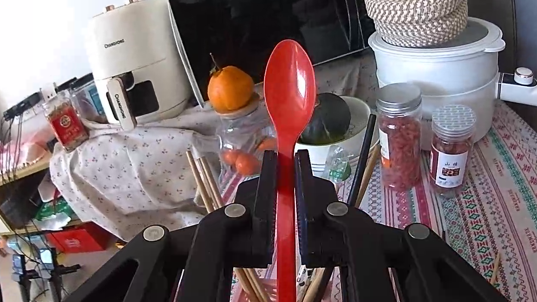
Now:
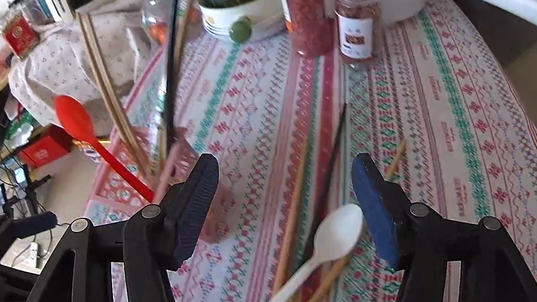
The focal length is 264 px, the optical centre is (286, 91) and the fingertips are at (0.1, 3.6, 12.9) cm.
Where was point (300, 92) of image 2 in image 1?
[399, 225]
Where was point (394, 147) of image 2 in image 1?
[491, 261]
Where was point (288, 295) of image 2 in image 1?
out of view
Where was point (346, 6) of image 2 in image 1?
[445, 142]
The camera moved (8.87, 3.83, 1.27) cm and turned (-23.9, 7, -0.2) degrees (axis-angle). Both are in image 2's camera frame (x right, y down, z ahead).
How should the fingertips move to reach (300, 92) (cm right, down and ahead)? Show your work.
Same point in image 1: (399, 225)
Lens distortion: too large to triangulate
Depth by eye: about 33.1 cm
Right of the camera = (x - centre x) * depth / focal length = (300 - 286) * 33.1 / 264 = 1.8 cm
Down from the camera = (y - centre y) * depth / focal length = (92 - 91) * 33.1 / 264 = 0.1 cm
Offset = (right, down, depth) - fingertips = (1.8, 0.1, 33.1) - (0.1, 3.6, 12.9) = (1.7, -3.5, 20.2) cm
Between the fingers? no
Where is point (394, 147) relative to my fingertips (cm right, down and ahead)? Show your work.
Same point in image 1: (491, 261)
Lens distortion: too large to triangulate
Depth by eye: about 25.4 cm
Right of the camera: about 11.2 cm
Down from the camera: about 5.8 cm
Offset = (right, down, depth) - fingertips = (11.2, 5.8, 25.4) - (0.1, 3.6, 12.9) = (11.1, 2.2, 12.5) cm
Between the fingers? no
